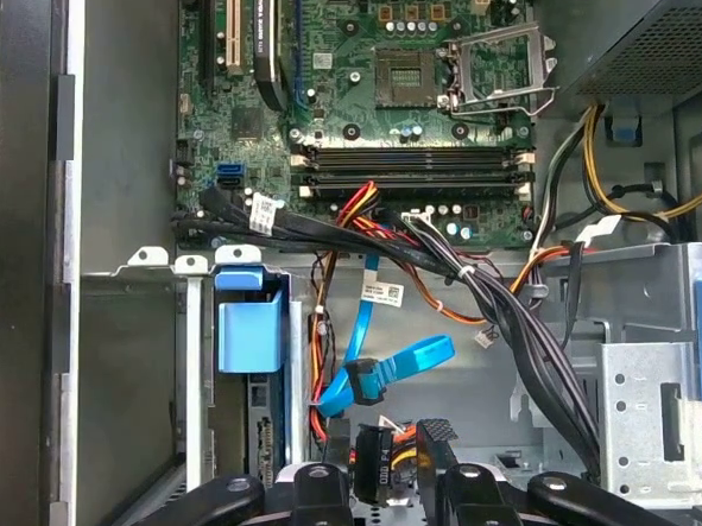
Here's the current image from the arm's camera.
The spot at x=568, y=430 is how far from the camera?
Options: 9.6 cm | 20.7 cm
20.7 cm
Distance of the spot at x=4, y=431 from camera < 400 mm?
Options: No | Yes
Yes
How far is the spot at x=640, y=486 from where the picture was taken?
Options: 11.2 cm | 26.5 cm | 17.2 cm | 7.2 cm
17.2 cm
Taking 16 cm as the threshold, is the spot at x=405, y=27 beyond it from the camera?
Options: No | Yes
Yes
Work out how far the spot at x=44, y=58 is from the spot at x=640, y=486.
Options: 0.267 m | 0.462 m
0.267 m
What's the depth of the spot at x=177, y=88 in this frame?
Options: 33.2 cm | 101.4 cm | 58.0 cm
33.2 cm
